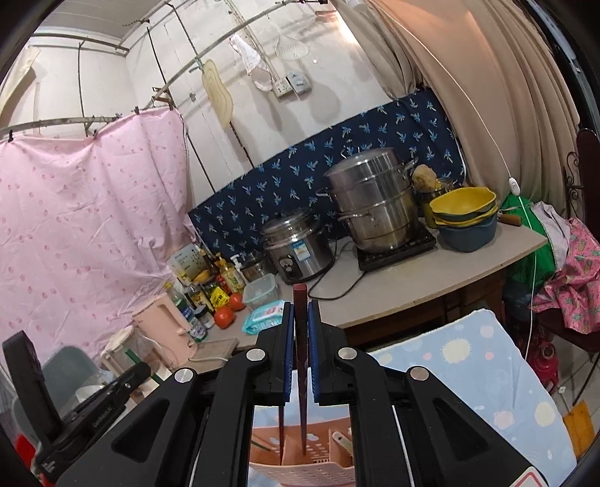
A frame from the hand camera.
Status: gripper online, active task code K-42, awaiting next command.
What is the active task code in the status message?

The active task code is K-42.

Tell me the distance from the viewpoint to the point at (413, 217). (Unit: inches) Leave out the unit.

28.6

Which would the camera see as farther away: the point at (388, 265) or the point at (284, 162)?

point at (284, 162)

What's the distance to the point at (219, 148) from the camera position? (Unit: inches) Leave out the unit.

45.8

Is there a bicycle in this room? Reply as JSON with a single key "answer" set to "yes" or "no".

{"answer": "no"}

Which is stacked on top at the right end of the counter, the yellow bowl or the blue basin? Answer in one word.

Yellow

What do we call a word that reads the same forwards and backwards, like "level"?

It is called a palindrome.

Compute the depth of the spot near (343, 442) in camera coordinates. (Unit: inches) Leave out the unit.

9.1

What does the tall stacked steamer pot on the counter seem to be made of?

It seems to be made of shiny metal, probably stainless steel.

